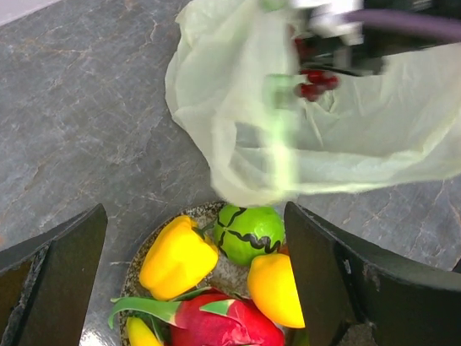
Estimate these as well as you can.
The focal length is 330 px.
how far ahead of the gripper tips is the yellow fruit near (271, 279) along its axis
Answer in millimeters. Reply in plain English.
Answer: The forward offset of the yellow fruit near (271, 279) from the gripper's fingertips along the gripper's pointing direction is 48mm.
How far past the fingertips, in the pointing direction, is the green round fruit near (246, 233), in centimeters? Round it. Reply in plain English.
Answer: In the gripper's forward direction, the gap from the tips to the green round fruit near (246, 233) measures 10cm.
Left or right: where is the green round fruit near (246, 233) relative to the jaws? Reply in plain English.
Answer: The side of the gripper that the green round fruit near (246, 233) is on is the right.
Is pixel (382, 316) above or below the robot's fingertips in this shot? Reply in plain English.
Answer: In the shot, pixel (382, 316) is below the robot's fingertips.
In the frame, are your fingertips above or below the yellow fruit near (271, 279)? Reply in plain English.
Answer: In the frame, the fingertips are above the yellow fruit near (271, 279).
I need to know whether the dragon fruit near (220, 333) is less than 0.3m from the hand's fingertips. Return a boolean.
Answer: true
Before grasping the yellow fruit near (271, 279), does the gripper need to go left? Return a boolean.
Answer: false
